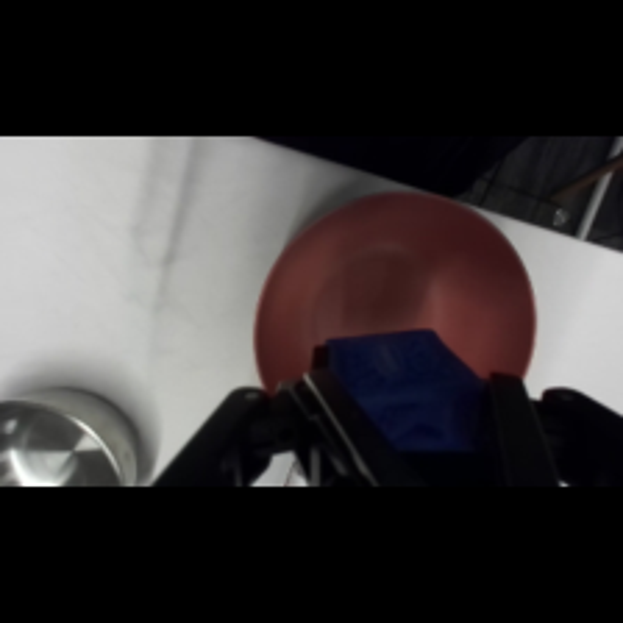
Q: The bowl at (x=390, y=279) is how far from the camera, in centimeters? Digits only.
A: 25.9
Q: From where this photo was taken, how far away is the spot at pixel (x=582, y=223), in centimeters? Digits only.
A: 129.6
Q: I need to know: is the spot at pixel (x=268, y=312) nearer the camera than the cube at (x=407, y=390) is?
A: no
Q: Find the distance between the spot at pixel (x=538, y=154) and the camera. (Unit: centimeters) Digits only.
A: 128.2
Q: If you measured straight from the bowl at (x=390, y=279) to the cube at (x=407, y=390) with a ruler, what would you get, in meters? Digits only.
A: 0.150
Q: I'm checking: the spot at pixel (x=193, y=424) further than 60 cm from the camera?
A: no
